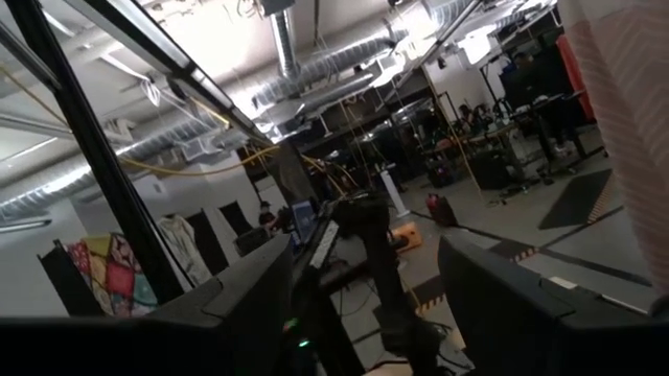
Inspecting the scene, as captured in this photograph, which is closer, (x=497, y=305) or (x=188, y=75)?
(x=497, y=305)

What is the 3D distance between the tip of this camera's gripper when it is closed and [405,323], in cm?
59.2

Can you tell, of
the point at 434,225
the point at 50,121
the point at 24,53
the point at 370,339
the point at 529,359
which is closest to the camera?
the point at 529,359

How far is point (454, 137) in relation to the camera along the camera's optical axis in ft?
17.428

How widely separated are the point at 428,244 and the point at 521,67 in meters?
2.537

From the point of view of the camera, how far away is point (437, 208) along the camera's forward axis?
4369mm

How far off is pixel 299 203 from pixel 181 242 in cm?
395.7

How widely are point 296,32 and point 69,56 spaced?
95.23 inches

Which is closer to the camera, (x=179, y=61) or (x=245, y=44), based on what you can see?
(x=179, y=61)

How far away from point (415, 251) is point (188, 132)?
132.69 inches

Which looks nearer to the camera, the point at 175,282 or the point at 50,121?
the point at 175,282

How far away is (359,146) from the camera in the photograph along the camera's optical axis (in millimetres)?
5597

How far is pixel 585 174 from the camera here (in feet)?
12.439

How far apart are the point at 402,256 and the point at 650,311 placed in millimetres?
3557

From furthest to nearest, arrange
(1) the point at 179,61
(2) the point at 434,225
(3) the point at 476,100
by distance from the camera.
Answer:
(3) the point at 476,100 > (2) the point at 434,225 > (1) the point at 179,61

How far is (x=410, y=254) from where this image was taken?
4028 mm

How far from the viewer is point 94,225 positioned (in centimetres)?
471.4

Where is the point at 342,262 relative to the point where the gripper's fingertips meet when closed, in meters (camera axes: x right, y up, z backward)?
(0.008, -0.253, -1.146)

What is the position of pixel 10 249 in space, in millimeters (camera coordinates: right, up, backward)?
(-3878, -710, -3987)

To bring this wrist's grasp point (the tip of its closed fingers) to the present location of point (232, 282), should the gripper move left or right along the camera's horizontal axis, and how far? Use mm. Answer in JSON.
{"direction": "left", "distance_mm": 33}

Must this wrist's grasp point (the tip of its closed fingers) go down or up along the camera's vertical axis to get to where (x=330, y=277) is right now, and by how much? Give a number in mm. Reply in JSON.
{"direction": "down", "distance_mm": 296}

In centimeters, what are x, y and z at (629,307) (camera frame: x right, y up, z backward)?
(53.7, -21.7, -61.5)

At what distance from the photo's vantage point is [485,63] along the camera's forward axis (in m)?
5.233

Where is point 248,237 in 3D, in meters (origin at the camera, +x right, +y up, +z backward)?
(-0.971, -0.526, -3.694)

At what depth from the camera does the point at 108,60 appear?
304.2 cm

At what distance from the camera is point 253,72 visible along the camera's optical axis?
4.401 m

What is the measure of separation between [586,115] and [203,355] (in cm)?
530.3
